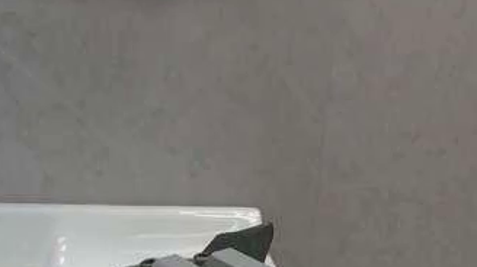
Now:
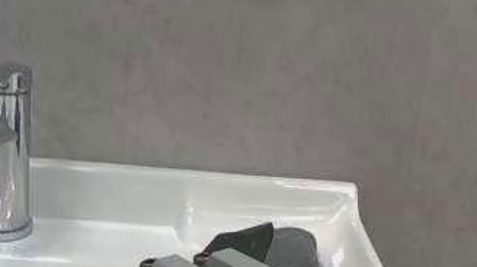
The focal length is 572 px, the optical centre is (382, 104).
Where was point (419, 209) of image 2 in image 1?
[331, 233]
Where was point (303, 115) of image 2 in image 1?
[196, 135]
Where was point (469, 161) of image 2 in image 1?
[381, 178]
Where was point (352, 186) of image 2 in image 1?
[256, 211]
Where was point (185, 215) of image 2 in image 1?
[56, 255]
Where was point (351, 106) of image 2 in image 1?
[250, 123]
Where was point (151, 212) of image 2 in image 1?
[13, 257]
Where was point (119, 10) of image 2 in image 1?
out of view
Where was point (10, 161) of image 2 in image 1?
out of view
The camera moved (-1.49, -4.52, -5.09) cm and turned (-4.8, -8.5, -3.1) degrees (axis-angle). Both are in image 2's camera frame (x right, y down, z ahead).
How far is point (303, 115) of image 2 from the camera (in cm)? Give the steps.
In image 1: (196, 135)
Lens distortion: small
Corrected for the turn = (196, 135) rotated by (4.8, 8.5, 3.1) degrees = (286, 79)
Disparity in y = 79 - 115 = -36 px
Pixels from centre = 79 - 104 = -25 px
Depth = (focal length * move down - pixels from centre * move ahead) / disparity = (572 * (-4.52) - (-25) * (-5.09)) / (-36) = (-2585.44 - 127.25) / (-36) = -2712.69 / (-36) = 75.4 cm
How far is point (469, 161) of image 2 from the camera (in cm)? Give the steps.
In image 1: (381, 178)
Lens distortion: small
Corrected for the turn = (381, 178) rotated by (4.8, 8.5, 3.1) degrees = (463, 132)
Disparity in y = 132 - 161 = -29 px
Pixels from centre = 132 - 104 = 28 px
Depth = (focal length * move down - pixels from centre * move ahead) / disparity = (572 * (-4.52) - 28 * (-5.09)) / (-29) = (-2585.44 - (-142.52)) / (-29) = -2442.92 / (-29) = 84.2 cm
